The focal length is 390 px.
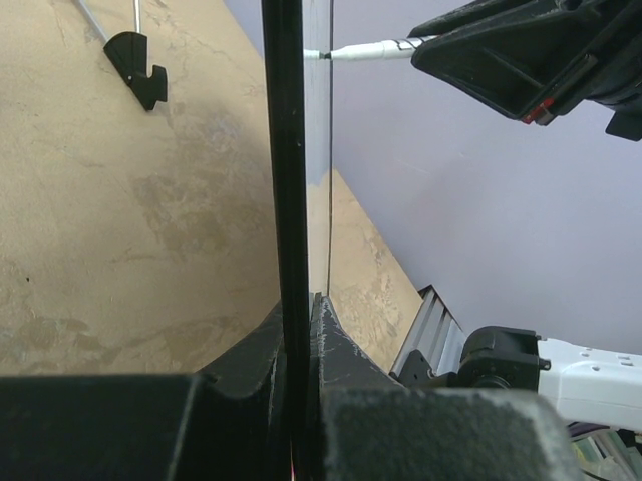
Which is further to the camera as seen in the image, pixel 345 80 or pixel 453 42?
pixel 345 80

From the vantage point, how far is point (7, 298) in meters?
0.21

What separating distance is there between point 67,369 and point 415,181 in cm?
54.3

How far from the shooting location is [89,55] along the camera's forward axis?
34.4 centimetres

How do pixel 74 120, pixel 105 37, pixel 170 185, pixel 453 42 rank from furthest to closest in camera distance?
pixel 105 37 > pixel 170 185 > pixel 74 120 > pixel 453 42

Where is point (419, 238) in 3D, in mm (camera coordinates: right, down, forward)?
(157, -8, 666)

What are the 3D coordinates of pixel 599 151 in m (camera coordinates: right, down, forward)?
(0.374, -0.127, 0.532)

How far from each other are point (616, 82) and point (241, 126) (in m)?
0.38

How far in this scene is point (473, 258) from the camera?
2.107 feet

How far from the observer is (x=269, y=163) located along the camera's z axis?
48.8 centimetres

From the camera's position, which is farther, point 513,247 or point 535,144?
point 513,247

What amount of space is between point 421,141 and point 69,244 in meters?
0.51

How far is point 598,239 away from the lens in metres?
0.57

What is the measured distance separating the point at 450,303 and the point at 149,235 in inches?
20.88

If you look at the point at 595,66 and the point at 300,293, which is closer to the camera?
the point at 300,293

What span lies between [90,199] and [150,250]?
5.3 cm

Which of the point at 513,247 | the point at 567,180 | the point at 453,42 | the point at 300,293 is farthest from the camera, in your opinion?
the point at 513,247

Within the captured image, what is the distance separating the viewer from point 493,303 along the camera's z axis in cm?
65.3

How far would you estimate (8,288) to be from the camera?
208 mm

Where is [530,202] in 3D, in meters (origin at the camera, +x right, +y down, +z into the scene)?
(0.306, -0.062, 0.587)

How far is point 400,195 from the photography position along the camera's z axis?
0.66 meters

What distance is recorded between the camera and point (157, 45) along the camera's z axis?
1.426 ft

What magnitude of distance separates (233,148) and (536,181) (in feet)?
1.43
